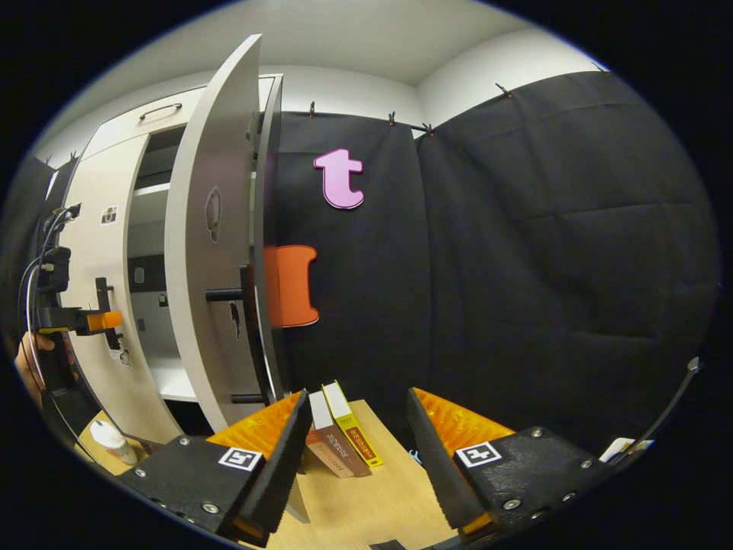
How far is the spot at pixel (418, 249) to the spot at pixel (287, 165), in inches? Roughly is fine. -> 26 inches
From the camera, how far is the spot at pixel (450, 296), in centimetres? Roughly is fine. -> 93 centimetres
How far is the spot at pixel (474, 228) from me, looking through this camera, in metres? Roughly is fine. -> 0.83 metres
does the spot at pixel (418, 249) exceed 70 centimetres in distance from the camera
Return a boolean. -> true
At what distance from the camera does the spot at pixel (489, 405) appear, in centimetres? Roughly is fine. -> 71 centimetres
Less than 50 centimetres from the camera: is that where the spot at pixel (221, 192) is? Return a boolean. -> true
